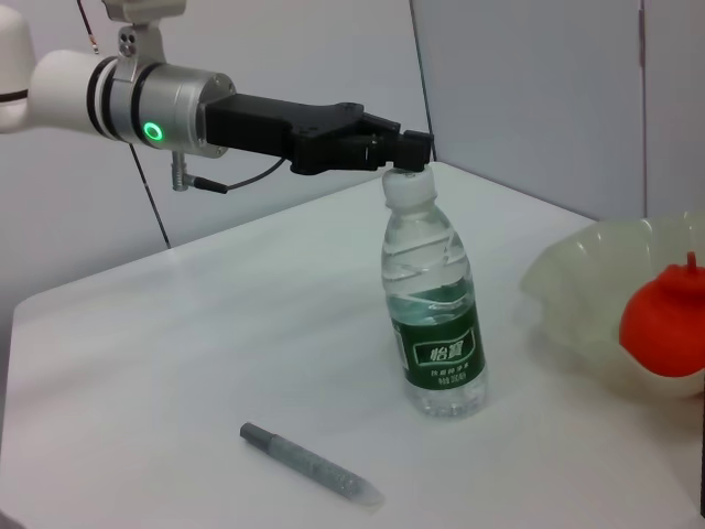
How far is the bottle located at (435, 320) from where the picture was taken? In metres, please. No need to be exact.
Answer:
The camera is 0.43 metres from the bottle located at (435, 320).
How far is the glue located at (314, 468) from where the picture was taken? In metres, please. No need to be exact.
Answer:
The camera is 0.44 metres from the glue located at (314, 468).
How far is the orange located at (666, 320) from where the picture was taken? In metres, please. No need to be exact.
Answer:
The camera is 0.44 metres from the orange located at (666, 320).
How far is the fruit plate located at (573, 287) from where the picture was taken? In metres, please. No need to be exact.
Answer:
The camera is 0.54 metres from the fruit plate located at (573, 287).
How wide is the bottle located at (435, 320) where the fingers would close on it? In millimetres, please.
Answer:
Just about 59 millimetres.
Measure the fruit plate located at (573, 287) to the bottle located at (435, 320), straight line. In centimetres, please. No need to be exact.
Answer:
Around 16 centimetres.
